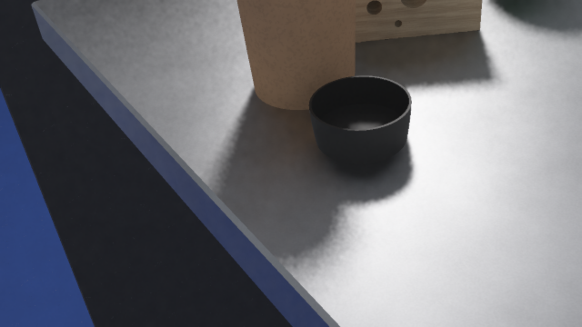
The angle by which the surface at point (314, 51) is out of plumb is 3 deg.
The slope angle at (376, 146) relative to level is 84 deg.
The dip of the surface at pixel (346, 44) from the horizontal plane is 87 deg.
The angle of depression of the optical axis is 37 deg.
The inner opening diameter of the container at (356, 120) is 4 cm.
